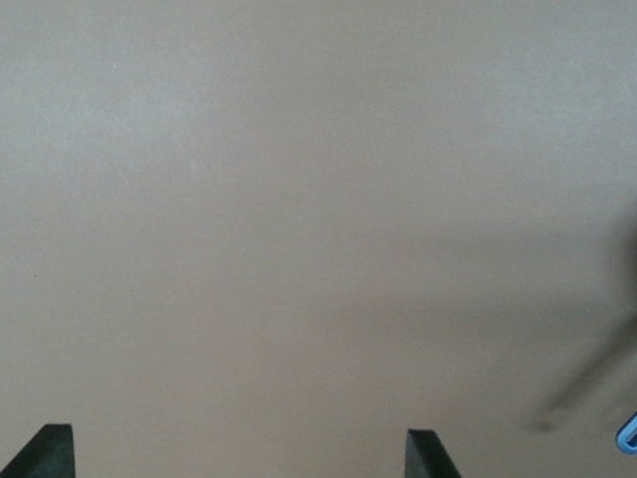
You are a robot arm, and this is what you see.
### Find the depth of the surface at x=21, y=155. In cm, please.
61.4 cm

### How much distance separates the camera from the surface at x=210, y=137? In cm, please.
62.4 cm

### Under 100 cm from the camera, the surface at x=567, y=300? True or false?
true

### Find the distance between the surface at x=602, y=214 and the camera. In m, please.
0.661 m

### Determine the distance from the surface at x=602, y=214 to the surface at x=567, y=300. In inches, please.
4.1 in

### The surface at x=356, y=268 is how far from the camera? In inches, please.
25.7 in

